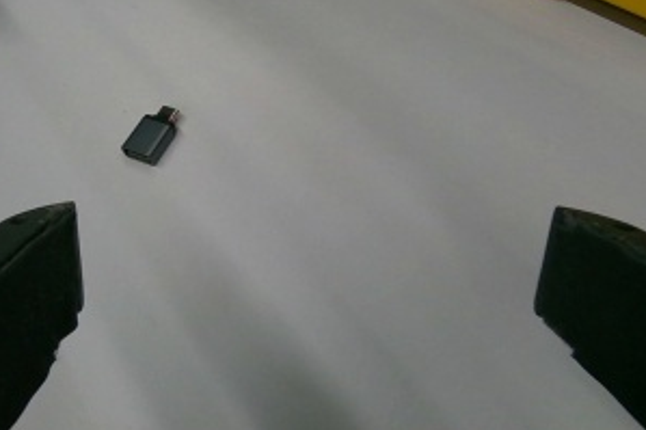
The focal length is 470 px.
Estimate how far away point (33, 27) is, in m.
0.244
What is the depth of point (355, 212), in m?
0.167
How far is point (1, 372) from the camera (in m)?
0.064
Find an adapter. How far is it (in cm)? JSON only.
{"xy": [152, 137], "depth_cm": 18.5}
